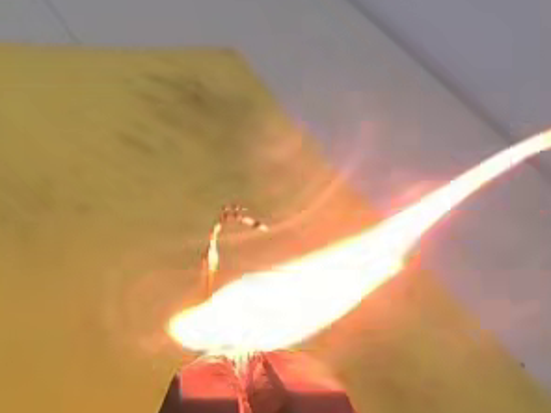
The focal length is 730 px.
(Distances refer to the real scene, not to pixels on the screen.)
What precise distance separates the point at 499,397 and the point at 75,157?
24.8 cm

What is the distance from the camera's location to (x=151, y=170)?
1.289 ft

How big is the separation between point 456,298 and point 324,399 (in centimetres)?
35.7

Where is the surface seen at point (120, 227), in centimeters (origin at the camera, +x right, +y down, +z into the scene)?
(-7.5, 1.0, 34.3)

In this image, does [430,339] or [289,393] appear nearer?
[289,393]

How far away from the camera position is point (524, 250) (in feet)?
1.792

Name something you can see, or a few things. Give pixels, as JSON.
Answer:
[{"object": "thin candle", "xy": [216, 239]}]

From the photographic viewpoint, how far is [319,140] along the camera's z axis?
545 millimetres

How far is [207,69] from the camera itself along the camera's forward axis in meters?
0.516

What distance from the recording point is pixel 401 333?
1.225 feet

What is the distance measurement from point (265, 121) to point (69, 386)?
274 mm

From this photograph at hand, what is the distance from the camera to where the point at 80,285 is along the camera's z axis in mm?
301

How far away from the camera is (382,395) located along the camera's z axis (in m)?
0.331

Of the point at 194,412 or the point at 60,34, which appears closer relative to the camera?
the point at 194,412

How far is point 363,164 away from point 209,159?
15.5 centimetres

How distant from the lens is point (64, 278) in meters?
0.301

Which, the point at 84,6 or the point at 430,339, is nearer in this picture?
the point at 430,339

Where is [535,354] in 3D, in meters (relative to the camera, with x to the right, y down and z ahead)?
(0.154, 0.090, 0.446)
